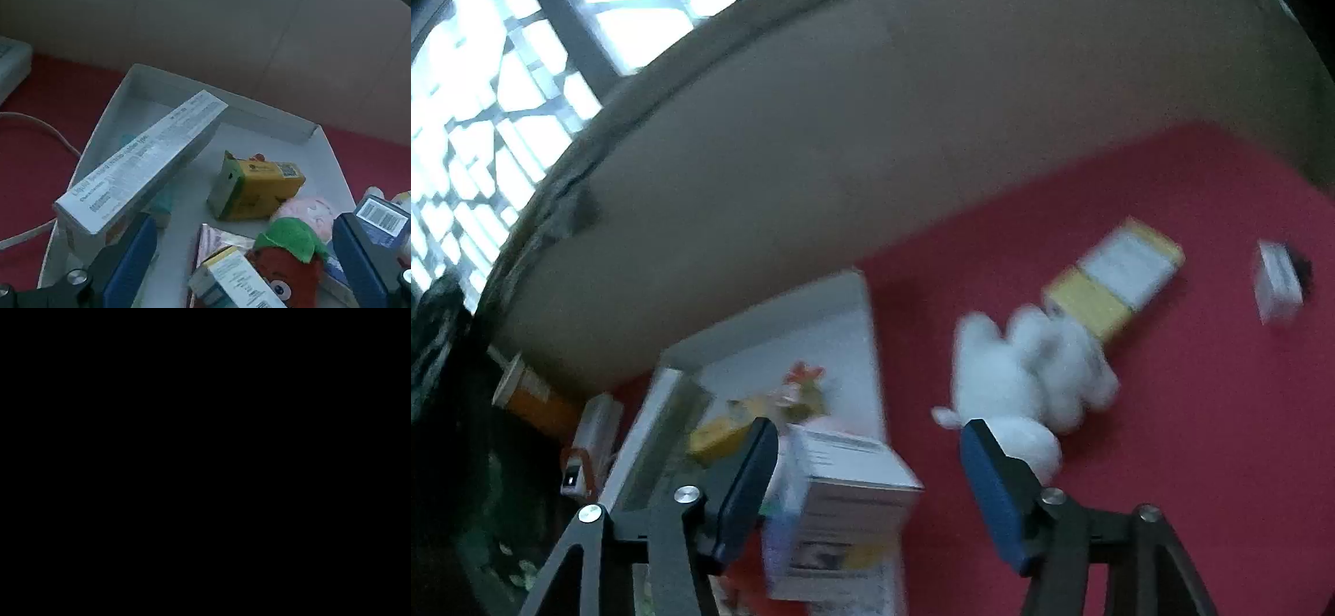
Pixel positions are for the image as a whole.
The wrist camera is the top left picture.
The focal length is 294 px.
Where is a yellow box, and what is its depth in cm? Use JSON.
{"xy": [258, 182], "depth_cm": 23.5}
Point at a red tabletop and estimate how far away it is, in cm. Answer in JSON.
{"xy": [9, 162], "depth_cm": 19.1}
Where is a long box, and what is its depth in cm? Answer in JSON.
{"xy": [143, 166], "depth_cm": 16.8}
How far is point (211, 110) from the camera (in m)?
0.246
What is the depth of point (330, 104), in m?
0.471
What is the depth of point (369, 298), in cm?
7.2
